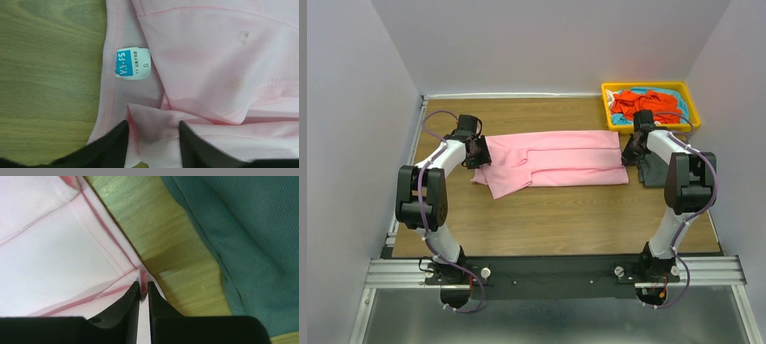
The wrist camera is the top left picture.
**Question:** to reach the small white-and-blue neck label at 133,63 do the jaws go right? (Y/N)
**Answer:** N.

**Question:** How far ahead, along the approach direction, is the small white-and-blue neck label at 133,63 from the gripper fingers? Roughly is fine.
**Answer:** 4 cm.

